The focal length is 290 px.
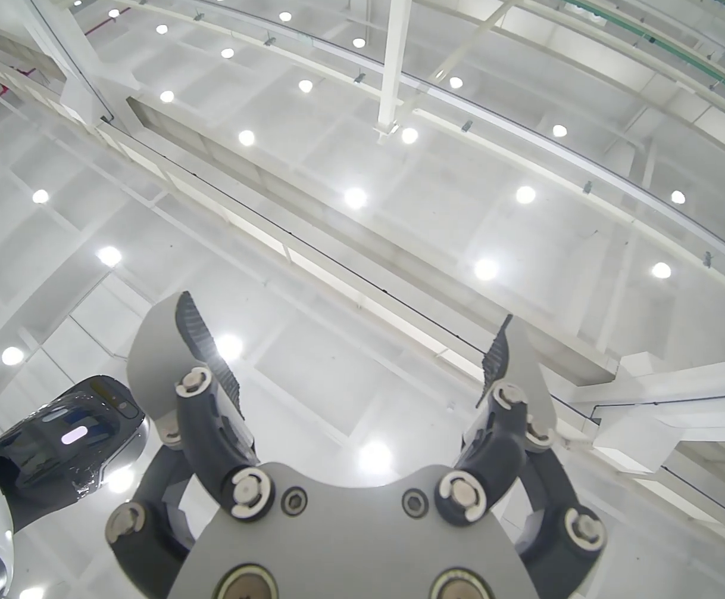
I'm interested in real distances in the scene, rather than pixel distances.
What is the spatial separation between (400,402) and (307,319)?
5.892 ft

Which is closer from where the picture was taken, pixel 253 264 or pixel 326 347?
pixel 326 347

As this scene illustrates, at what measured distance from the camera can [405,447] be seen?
368.0 centimetres

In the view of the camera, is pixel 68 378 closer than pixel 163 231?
Yes

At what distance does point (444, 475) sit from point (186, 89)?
22.123 feet

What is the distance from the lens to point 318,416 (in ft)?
12.417

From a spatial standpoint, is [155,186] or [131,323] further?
[155,186]

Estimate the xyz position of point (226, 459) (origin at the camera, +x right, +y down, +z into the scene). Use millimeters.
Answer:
(-33, 39, 65)

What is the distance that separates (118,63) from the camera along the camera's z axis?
15.441ft

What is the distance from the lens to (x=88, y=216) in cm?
456.9

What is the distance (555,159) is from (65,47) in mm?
7761

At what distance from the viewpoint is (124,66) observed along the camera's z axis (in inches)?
185.48

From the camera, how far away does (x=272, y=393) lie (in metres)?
3.854

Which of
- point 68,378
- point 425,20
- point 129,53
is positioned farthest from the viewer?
point 129,53

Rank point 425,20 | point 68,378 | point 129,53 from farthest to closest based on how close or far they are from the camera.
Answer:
1. point 129,53
2. point 425,20
3. point 68,378

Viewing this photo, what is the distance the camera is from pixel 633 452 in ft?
8.825

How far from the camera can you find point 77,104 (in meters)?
4.469

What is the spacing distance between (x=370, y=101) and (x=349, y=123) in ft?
1.642

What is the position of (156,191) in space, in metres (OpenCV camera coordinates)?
(-3.780, -1.981, 4.971)

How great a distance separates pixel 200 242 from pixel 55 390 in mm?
3078

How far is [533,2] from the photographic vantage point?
390.2 centimetres

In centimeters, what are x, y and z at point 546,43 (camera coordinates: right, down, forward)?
(282.1, -391.9, 417.2)

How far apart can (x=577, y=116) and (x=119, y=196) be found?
762.3 centimetres
